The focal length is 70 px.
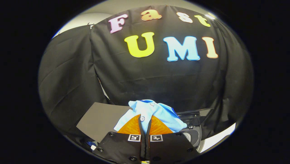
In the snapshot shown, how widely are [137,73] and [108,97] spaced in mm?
631

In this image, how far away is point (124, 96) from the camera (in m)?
1.013

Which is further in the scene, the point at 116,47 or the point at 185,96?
the point at 185,96

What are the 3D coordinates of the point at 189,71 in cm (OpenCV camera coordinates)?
(45.5, -16.4, 69.4)

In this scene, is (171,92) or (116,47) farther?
(171,92)

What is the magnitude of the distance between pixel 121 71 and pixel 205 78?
3.311 ft

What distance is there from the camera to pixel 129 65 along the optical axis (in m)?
0.815

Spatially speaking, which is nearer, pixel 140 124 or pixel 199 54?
pixel 140 124

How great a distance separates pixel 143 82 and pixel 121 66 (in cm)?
35.1

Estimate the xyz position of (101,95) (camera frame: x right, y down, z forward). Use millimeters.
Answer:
(-636, 161, 894)

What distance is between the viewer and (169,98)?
0.934m

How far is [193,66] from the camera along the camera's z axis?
2.132 feet

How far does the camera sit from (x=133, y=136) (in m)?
0.061

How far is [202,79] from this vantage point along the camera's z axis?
0.681m

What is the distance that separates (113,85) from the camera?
3.062 feet

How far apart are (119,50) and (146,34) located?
0.361 metres

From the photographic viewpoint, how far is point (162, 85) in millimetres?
870
